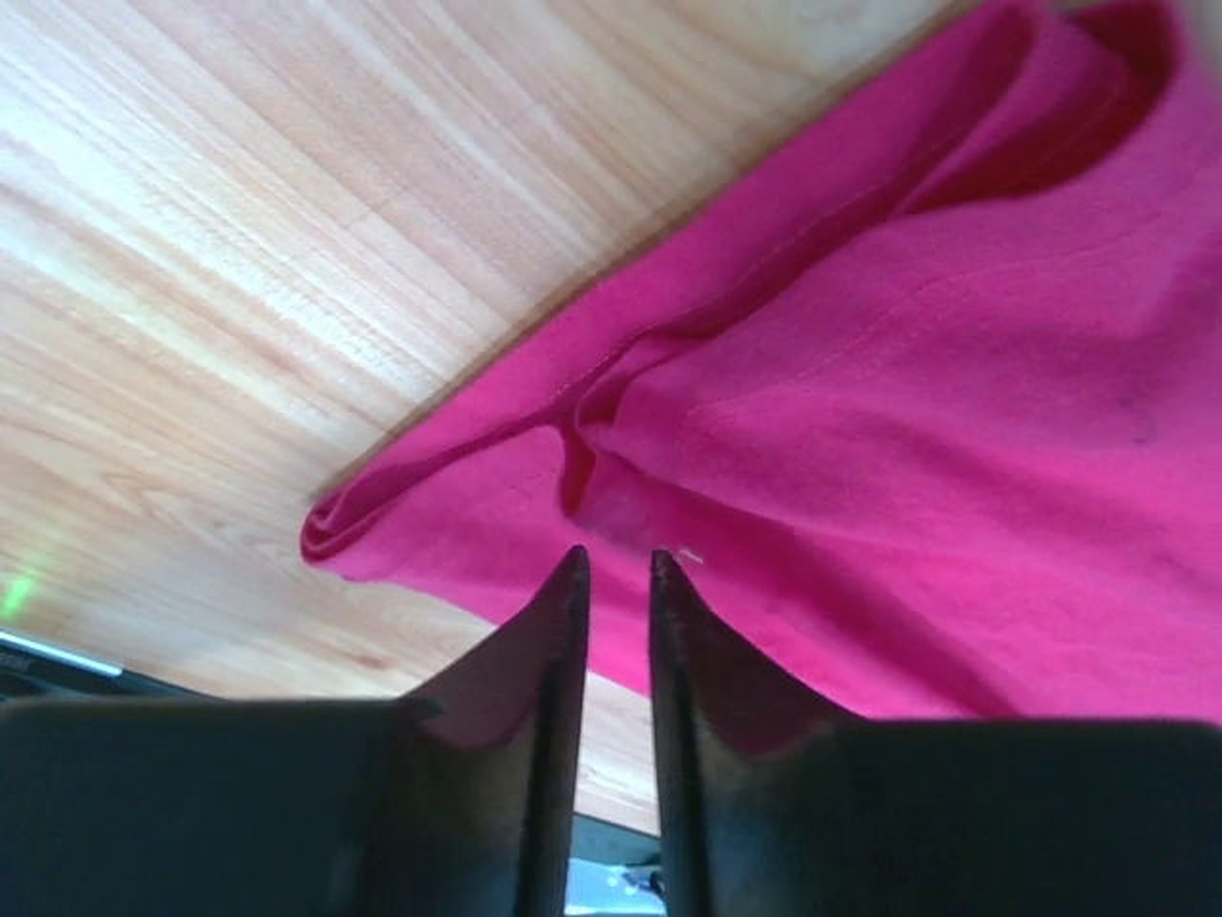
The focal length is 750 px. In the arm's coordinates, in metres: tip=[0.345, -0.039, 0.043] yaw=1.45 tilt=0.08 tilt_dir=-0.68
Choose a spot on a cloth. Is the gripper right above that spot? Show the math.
Cloth: pixel (905, 396)
Spot straight below the gripper: (624, 463)
Offset right in the picture ≈ 0.050 m
Offset up in the picture ≈ 0.034 m
Picture right, in the arm's axes = (cos(yaw), sin(yaw)) = (cos(1.45), sin(1.45)) = (0.121, 0.993)
Picture up, in the arm's axes = (-sin(yaw), cos(yaw)) = (-0.993, 0.121)
Move = offset right × picture right + offset up × picture up = 0.050 × (0.121, 0.993) + 0.034 × (-0.993, 0.121) = (-0.028, 0.054) m
New position = tip + move = (0.345, -0.039) + (-0.028, 0.054) = (0.317, 0.015) m
Distance to move = √((-0.028)² + 0.054²) = 0.061 m
Lined up (within 0.02 m)? 0.061 ≥ 0.02, so no
